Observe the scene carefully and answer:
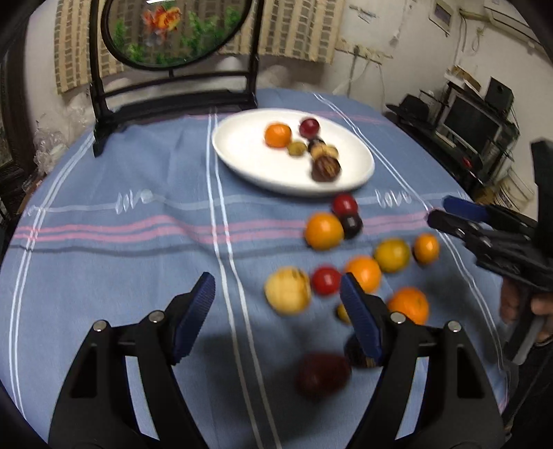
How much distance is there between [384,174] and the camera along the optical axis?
32.8cm

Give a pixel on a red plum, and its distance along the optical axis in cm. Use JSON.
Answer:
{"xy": [309, 127], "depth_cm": 35.2}

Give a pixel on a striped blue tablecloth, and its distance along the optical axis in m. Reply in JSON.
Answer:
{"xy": [121, 242], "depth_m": 0.187}

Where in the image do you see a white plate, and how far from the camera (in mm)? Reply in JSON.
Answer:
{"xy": [242, 155], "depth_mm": 305}

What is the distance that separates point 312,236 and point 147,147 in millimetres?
311

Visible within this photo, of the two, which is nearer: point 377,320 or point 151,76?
point 377,320

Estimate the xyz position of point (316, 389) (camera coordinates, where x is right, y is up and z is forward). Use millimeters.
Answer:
(27, -114, 106)

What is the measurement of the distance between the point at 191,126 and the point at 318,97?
38.1 cm

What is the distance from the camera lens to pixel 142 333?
2.33 inches

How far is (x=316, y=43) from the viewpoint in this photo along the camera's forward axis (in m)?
0.720

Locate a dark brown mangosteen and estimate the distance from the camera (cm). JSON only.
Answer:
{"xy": [326, 168], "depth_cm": 26.9}

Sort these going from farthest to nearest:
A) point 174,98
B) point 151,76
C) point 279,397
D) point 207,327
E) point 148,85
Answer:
point 151,76 → point 174,98 → point 148,85 → point 207,327 → point 279,397

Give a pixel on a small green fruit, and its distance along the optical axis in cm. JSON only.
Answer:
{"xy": [297, 149], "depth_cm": 30.6}

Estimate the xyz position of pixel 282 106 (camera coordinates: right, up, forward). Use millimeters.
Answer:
(16, 272, 461)

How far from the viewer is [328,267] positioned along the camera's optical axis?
7.16 inches

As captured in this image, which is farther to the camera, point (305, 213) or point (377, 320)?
point (305, 213)

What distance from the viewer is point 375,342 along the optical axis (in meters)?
0.064

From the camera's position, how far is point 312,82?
3.196ft

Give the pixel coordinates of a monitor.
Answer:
(474, 121)

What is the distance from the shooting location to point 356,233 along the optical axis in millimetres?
223

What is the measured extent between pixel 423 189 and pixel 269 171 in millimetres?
276

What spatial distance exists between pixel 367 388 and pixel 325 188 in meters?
0.207

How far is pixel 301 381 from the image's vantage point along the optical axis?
0.114 m
